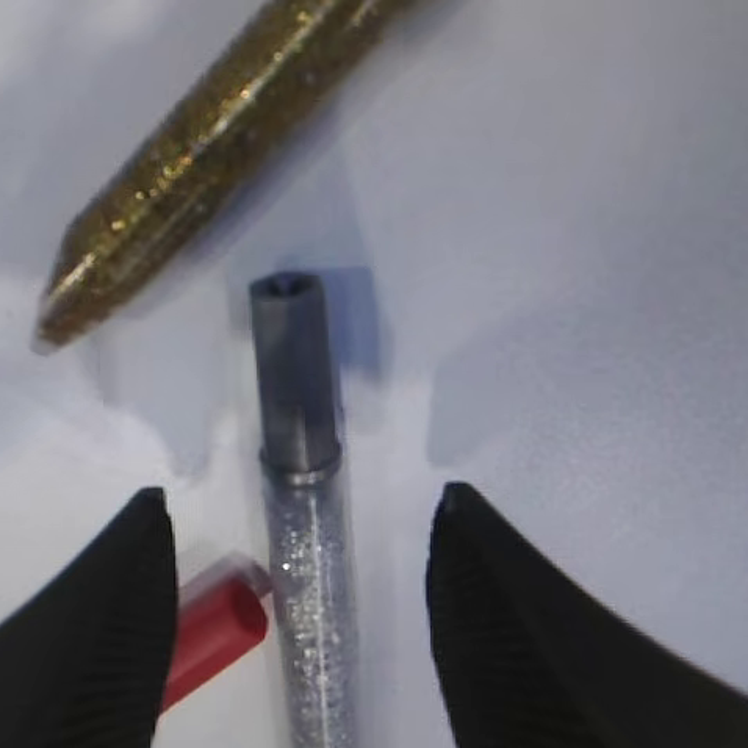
For the fingertips to be even with the silver glue @ [307, 548], the arm must advance 0.005 m.
To line the gripper up with the silver glue @ [307, 548] in its own frame, it must move 0.012 m down.
